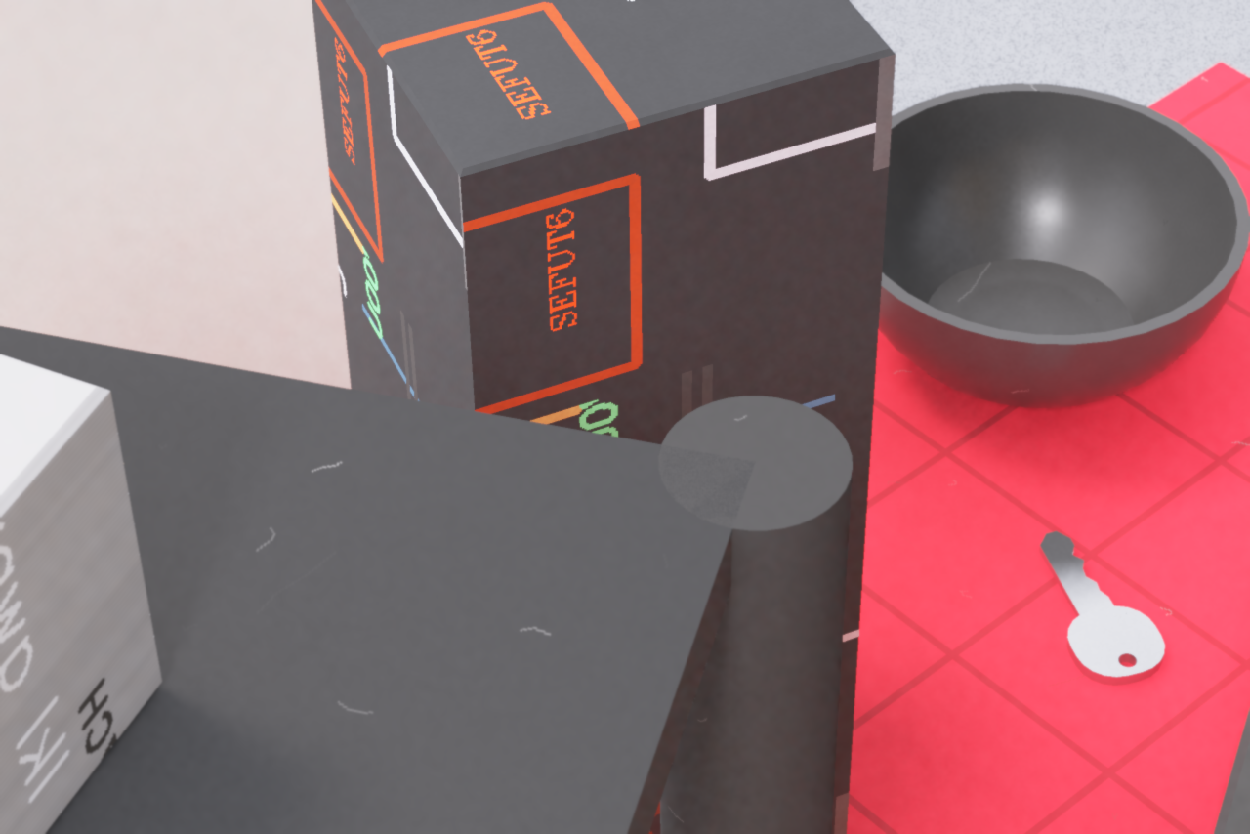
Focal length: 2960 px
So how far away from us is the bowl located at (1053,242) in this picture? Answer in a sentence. It's 717mm away.
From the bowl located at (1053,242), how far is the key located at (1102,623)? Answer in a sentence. That's roughly 121mm.
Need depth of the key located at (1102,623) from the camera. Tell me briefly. Around 632mm.
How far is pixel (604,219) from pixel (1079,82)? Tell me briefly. Looks like 1622mm.
